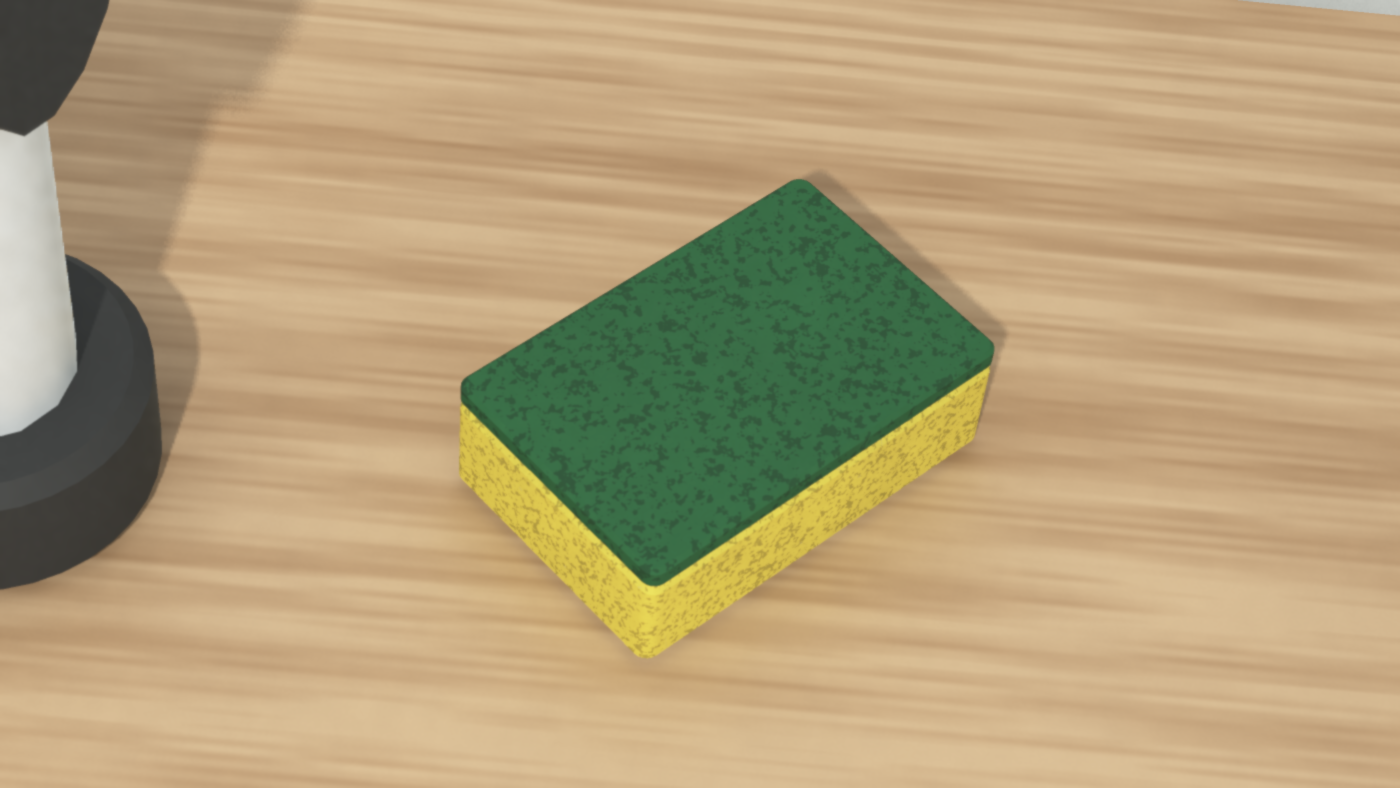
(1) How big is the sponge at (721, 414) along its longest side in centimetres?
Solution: In real life, the sponge at (721, 414) is about 10.5 cm long.
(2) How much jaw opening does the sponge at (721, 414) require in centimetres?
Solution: The true width of the sponge at (721, 414) is 7.2 cm.
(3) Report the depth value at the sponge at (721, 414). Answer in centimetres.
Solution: The z-distance from the camera to the sponge at (721, 414) is 65.1 cm.
